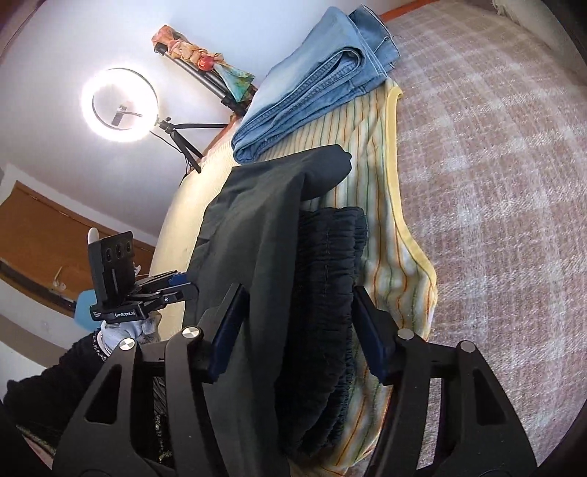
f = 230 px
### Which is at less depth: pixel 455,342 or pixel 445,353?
Pixel 445,353

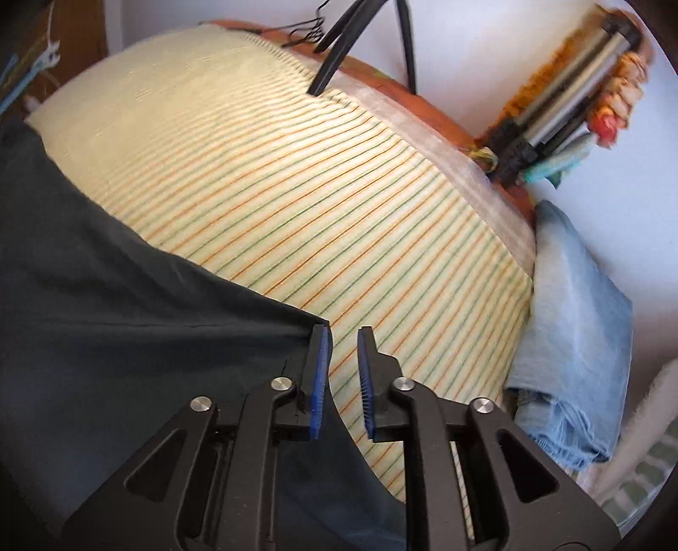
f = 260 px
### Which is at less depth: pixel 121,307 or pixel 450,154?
Pixel 121,307

